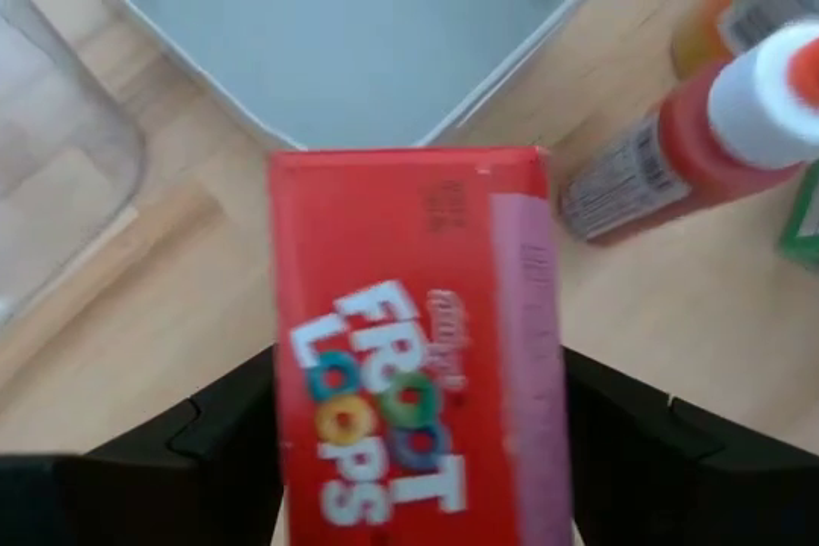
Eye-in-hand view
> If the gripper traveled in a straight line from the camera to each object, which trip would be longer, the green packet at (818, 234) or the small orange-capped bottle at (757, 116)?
the green packet
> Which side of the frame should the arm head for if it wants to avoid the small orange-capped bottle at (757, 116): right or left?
left
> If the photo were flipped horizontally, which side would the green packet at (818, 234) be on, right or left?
left
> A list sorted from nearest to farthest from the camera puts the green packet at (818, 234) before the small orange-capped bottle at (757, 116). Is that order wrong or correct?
wrong
